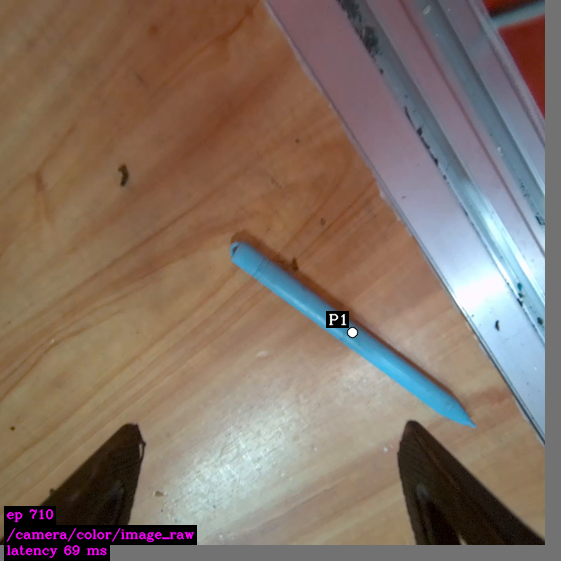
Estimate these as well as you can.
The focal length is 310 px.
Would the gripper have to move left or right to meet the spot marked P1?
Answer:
Right.
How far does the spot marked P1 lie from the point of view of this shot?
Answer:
12 cm.
